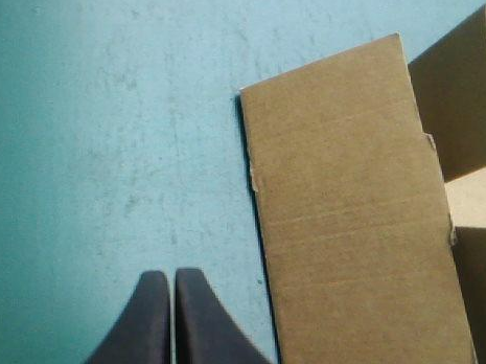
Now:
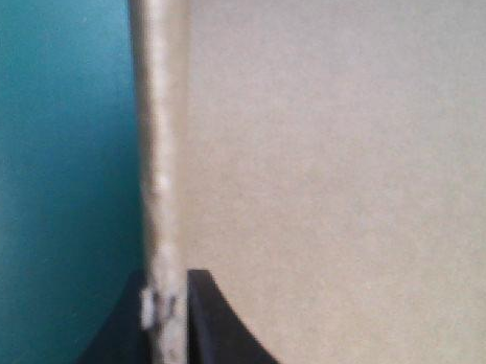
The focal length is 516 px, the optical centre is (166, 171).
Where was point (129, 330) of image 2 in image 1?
on the gripper
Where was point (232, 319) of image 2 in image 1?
on the gripper
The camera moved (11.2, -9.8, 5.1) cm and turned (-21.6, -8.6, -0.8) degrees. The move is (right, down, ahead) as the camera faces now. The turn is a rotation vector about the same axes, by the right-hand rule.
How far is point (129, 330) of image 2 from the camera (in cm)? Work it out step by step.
In image 1: it moves with the camera, so can't triangulate
Estimated depth ≈ 8.9 cm
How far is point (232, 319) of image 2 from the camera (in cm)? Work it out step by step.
In image 1: it moves with the camera, so can't triangulate
Estimated depth ≈ 9.3 cm
